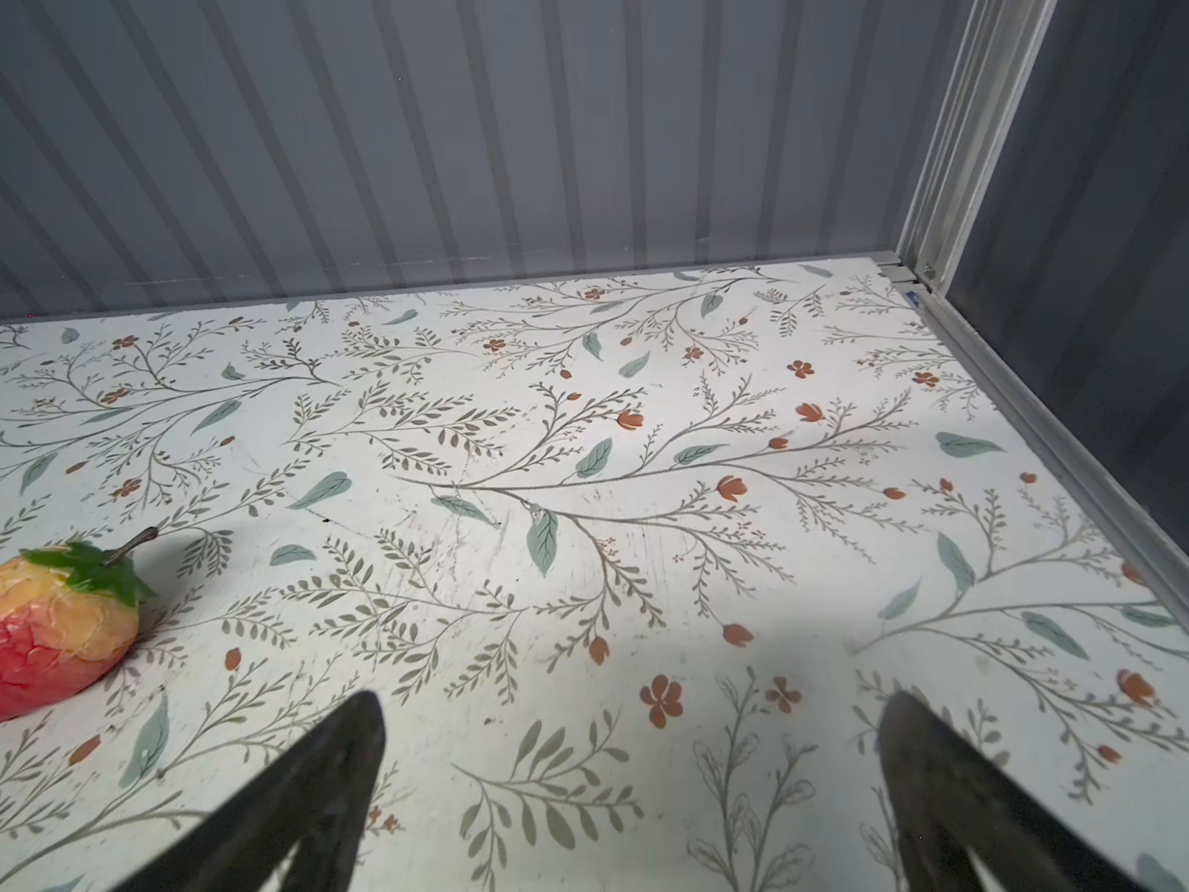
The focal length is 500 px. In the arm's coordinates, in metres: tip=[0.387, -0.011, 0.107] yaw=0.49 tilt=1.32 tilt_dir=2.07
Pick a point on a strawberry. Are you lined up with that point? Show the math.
Strawberry: at (46, 627)
Where the gripper would land if it went straight down: (637, 852)
Offset right in the picture ~ -0.217 m
Offset up in the picture ~ 0.058 m
Picture right, in the arm's axes = (cos(yaw), sin(yaw)) = (cos(0.49), sin(0.49)) = (0.882, 0.471)
Picture up, in the arm's axes = (-sin(yaw), cos(yaw)) = (-0.471, 0.882)
Move = offset right * picture right + offset up * picture up = -0.217 * (0.882, 0.471) + 0.058 * (-0.471, 0.882) = (-0.219, -0.051) m
New position = tip + move = (0.387, -0.011) + (-0.219, -0.051) = (0.168, -0.062) m
Distance to move = sqrt((-0.219)**2 + (-0.051)**2) = 0.225 m
Lined up (within 0.02 m)? 0.225 >= 0.02, so no
